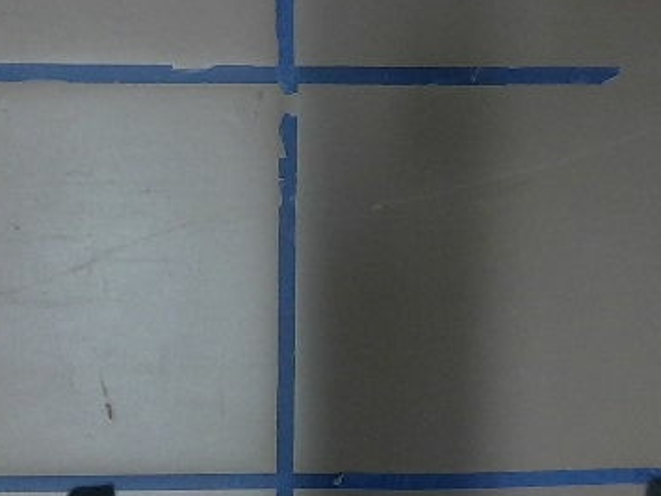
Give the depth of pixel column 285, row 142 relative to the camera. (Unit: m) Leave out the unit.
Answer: 0.478
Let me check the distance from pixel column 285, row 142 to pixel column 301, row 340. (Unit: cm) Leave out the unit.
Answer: 11.6
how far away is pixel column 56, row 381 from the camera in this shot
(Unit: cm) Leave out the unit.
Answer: 50.0
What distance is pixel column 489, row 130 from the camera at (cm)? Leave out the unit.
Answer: 48.3
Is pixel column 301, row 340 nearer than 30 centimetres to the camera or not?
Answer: no
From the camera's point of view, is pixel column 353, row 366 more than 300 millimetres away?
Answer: yes
